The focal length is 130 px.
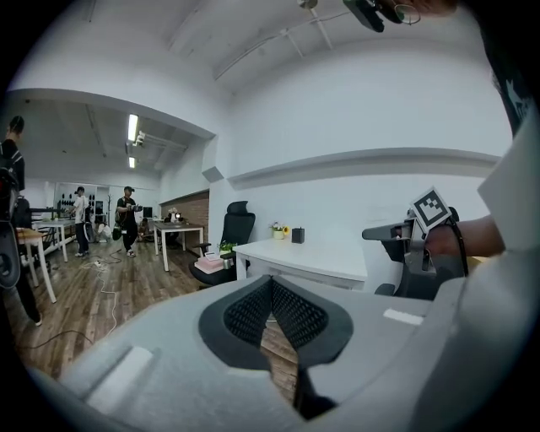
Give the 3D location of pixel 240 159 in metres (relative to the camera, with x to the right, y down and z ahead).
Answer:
(-0.382, -0.709, 1.528)

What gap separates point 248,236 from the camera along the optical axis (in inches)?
53.34

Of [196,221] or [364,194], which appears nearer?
[364,194]

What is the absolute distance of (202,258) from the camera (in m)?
1.193

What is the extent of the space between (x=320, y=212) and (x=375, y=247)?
0.560 meters

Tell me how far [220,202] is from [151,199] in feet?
17.531

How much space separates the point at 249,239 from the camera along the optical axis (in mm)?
1607

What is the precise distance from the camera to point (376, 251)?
32.57 inches

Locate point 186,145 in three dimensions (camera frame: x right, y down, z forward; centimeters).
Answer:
(-237.1, -196.9, 299.2)

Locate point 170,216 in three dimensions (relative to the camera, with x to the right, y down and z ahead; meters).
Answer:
(-2.293, 0.050, 2.509)

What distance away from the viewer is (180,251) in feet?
9.281

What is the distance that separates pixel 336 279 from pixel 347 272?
0.192 ft

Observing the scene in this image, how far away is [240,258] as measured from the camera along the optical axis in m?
0.879

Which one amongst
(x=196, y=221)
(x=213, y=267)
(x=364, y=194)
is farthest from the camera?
(x=196, y=221)

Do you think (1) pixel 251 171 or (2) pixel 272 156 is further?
(1) pixel 251 171

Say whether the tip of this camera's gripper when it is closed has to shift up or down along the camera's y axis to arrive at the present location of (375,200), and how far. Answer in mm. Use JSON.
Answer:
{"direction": "up", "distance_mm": 166}

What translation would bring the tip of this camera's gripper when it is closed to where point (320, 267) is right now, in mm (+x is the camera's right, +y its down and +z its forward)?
(224, 191, 430)

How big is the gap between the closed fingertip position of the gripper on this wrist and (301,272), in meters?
0.547

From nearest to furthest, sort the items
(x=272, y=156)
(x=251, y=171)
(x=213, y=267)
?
(x=213, y=267), (x=272, y=156), (x=251, y=171)

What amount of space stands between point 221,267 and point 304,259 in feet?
2.873

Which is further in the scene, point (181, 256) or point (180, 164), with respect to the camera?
point (180, 164)

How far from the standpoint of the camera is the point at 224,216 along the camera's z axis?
1669 millimetres

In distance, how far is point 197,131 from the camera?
147.6cm

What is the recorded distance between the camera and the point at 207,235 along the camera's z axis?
2.331 metres

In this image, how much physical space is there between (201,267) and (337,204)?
4.617ft

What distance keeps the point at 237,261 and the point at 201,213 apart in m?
2.056

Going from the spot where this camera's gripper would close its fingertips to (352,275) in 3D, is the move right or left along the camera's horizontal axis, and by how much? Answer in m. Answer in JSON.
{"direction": "right", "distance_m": 0.331}
